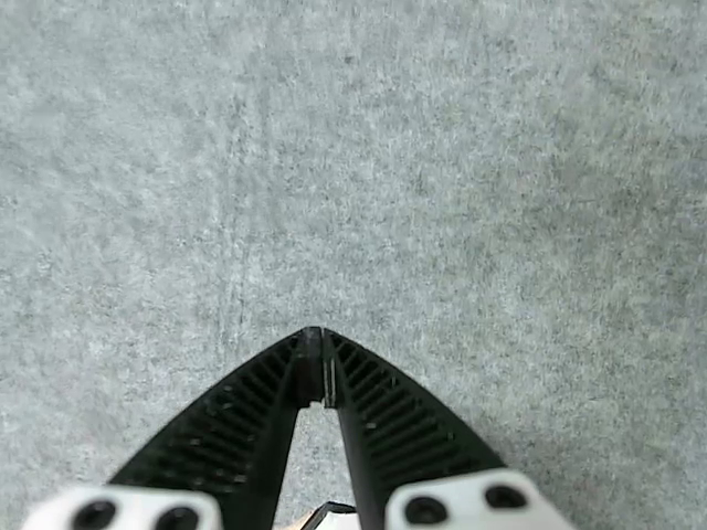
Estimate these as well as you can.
Need depth of the point at [698, 262] from the camera.
(1) 39 millimetres
(2) 235 millimetres
(3) 129 millimetres
(4) 70 millimetres
(2) 235 millimetres
distance camera the point at [378, 248]
(1) 478 millimetres
(2) 245 millimetres
(2) 245 millimetres
the depth at the point at [541, 339]?
(1) 124 millimetres
(2) 241 millimetres
(3) 470 millimetres
(2) 241 millimetres
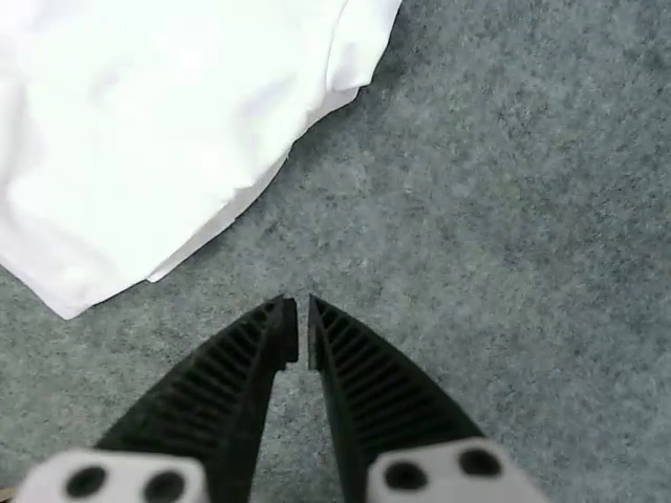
Need depth of the point at [535, 435] from the camera.
(1) 186 millimetres
(2) 272 millimetres
(3) 128 millimetres
(2) 272 millimetres
distance camera the point at [507, 429]
(1) 152 millimetres
(2) 85 millimetres
(3) 48 millimetres
(4) 269 millimetres
(4) 269 millimetres
the depth at the point at [401, 84]?
(1) 60 millimetres
(2) 385 millimetres
(3) 207 millimetres
(4) 111 millimetres
(3) 207 millimetres
